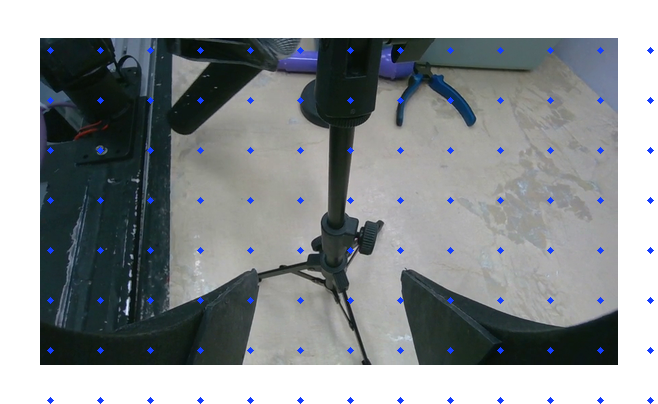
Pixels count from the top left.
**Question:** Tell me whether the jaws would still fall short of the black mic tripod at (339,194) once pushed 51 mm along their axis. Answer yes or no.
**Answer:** No.

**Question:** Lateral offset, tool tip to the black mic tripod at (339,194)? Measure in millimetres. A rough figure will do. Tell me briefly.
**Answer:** From here, 5 mm to the right.

